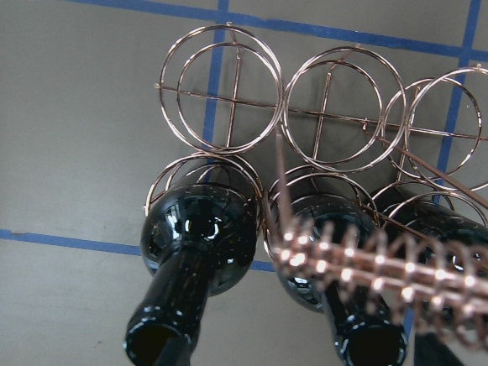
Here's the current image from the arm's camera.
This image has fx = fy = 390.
Operator: Say whether the bottle located at (200, 227) is less than 200 mm from the pincer tips.
Robot: yes
